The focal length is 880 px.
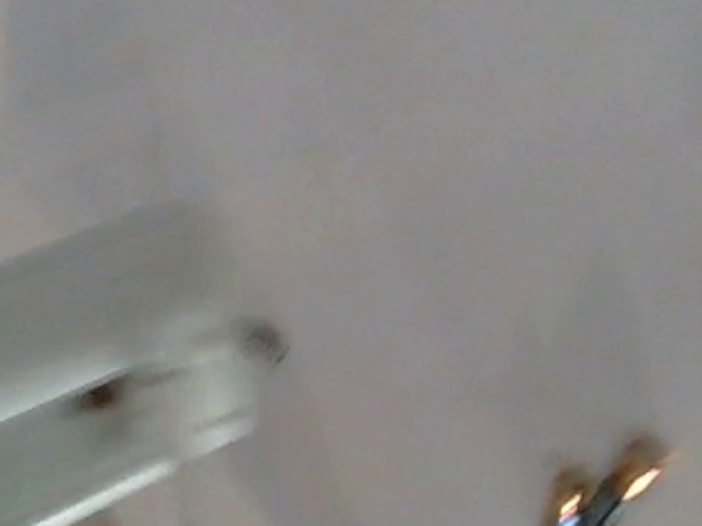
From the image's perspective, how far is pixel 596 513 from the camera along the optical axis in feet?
0.79

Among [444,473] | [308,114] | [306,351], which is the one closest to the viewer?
[308,114]

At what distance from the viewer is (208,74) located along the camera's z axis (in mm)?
308

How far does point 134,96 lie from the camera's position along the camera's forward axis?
0.36 metres

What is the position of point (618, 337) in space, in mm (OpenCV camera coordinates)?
(67, 19, 213)

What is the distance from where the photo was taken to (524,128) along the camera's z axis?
20.8 centimetres

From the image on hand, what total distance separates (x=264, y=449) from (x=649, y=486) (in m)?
0.23

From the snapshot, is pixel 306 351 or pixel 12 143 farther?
pixel 12 143

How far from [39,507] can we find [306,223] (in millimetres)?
171

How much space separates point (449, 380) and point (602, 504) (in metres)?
0.06

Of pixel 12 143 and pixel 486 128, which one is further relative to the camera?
pixel 12 143

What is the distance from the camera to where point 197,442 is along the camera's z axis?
15.3 centimetres

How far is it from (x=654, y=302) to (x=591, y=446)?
0.186ft

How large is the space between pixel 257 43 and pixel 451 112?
0.08 metres

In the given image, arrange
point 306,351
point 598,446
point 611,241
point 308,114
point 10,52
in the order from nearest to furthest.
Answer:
point 611,241
point 598,446
point 308,114
point 306,351
point 10,52

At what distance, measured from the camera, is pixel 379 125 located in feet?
0.82

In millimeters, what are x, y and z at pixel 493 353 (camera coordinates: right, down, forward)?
(42, 27, 253)

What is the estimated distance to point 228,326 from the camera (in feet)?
0.47

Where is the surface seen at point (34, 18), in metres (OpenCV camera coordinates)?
(-0.134, -0.103, 0.397)

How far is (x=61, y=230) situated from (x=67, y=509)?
1.225 feet

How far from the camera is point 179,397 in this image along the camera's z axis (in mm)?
145

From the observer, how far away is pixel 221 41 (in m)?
0.29

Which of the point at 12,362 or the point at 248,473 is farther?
the point at 248,473
